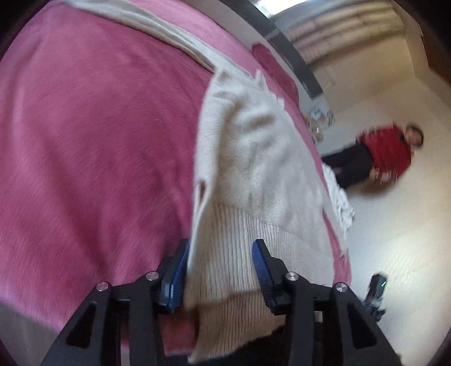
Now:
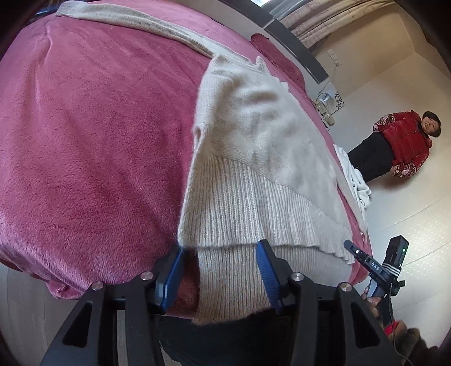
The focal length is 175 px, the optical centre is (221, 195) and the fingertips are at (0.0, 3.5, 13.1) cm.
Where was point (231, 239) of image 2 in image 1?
[228, 291]
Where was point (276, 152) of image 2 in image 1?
[271, 188]
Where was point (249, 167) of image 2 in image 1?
[244, 212]
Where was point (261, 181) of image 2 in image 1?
[254, 225]
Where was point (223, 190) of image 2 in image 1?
[220, 242]
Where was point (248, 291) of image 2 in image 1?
[242, 327]
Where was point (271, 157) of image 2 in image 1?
[266, 194]
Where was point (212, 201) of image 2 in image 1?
[210, 256]
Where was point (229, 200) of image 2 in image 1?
[225, 252]
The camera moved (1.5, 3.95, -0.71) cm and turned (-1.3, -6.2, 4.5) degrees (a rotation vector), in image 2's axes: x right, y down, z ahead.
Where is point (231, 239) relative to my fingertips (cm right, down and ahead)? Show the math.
In image 1: (228, 291)
Lens distortion: too large to triangulate
Estimated depth ≈ 13.0 cm
Right of the camera = (x - centre x) * depth / focal length = (231 - 221) * 13.0 / 175 = 0.7 cm
Down from the camera = (y - centre y) * depth / focal length = (239 - 195) * 13.0 / 175 = 3.3 cm
From the fingertips = (right, down, depth) - fingertips = (0.7, 3.3, 13.0) - (0.0, 3.5, 13.1) = (0.7, -0.2, -0.1) cm
If I closed now, would that point be between the fingertips? yes
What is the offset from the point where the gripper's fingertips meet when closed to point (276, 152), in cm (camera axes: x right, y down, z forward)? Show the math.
In image 1: (271, 188)
Lens distortion: too large to triangulate
Estimated depth ≈ 22.9 cm
Right of the camera ≈ 7.7 cm
Down from the camera ≈ -6.0 cm
From the fingertips = (right, down, depth) - fingertips = (7.7, -6.0, 22.9) - (0.0, 3.5, 13.1) = (7.7, -9.5, 9.8) cm
If I closed now, would that point be between the fingertips? no
